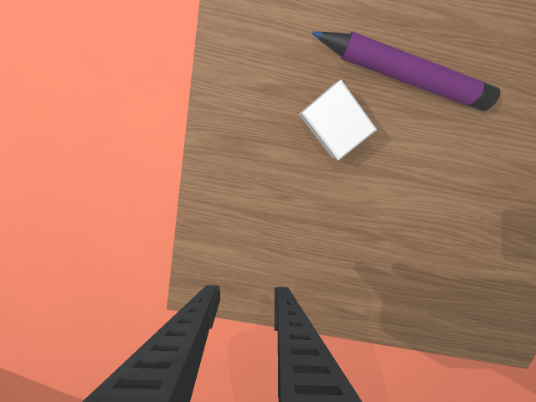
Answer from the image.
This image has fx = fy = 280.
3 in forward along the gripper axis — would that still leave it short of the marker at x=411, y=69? yep
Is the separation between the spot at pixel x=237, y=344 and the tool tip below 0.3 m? yep
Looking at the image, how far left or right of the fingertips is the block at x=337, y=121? It's 0.055 m to the right.
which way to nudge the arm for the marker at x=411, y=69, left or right My answer: right.
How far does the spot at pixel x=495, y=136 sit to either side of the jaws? 0.186 m to the right, more or less.
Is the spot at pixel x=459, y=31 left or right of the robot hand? Easy: right.
